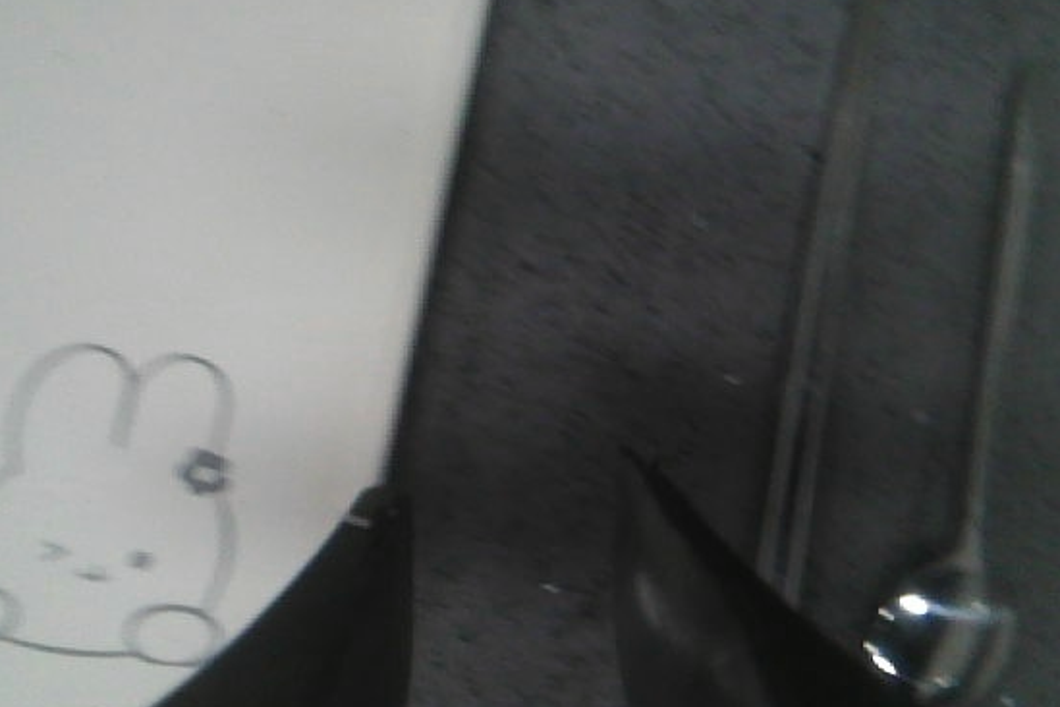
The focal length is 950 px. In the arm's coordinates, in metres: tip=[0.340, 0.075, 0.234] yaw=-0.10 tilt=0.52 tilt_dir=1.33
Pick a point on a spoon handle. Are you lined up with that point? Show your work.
Spoon handle: at (1016, 188)
Going straight down, the gripper lands at: (487, 497)
Gap right in the image ~ 0.149 m
Gap up in the image ~ 0.079 m
Image right, in the arm's axes = (cos(yaw), sin(yaw)) = (cos(-0.10), sin(-0.10)) = (0.995, -0.100)
Image up, in the arm's axes = (-sin(yaw), cos(yaw)) = (0.100, 0.995)
Move = gap right * image right + gap up * image up = 0.149 * (0.995, -0.100) + 0.079 * (0.100, 0.995) = (0.156, 0.064) m
Goal = tip + move = (0.340, 0.075) + (0.156, 0.064) = (0.496, 0.139) m
Length of the move = sqrt(0.156**2 + 0.064**2) = 0.169 m
Lined up (within 0.02 m)? 0.169 >= 0.02, so no
